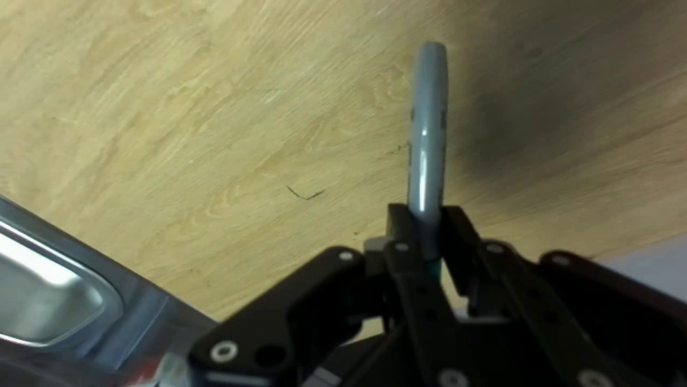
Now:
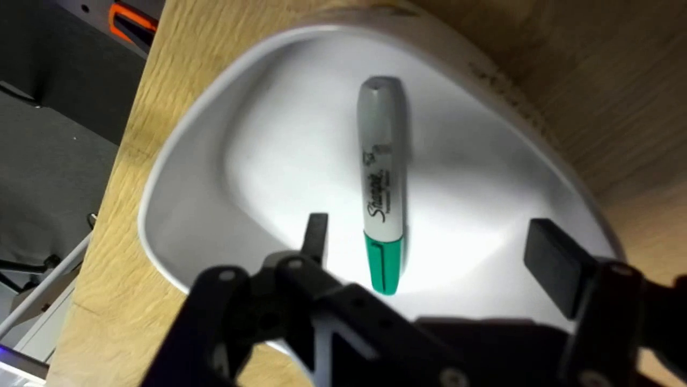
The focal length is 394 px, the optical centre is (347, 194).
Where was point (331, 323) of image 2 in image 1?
on the gripper
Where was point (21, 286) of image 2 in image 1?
out of view
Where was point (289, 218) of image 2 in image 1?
out of view
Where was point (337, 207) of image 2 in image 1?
out of view
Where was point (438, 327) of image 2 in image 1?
on the gripper
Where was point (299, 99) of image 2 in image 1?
out of view
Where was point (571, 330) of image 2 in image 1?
on the gripper
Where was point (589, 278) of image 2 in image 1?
on the gripper
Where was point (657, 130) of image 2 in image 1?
out of view
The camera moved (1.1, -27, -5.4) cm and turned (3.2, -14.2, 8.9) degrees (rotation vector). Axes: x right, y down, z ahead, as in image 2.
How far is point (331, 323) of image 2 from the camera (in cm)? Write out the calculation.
Match in image 1: it moves with the camera, so can't triangulate
Depth by eye ≈ 9.0 cm
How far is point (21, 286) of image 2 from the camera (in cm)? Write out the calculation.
Match in image 1: out of view, so can't triangulate
Depth by eye ≈ 188.1 cm
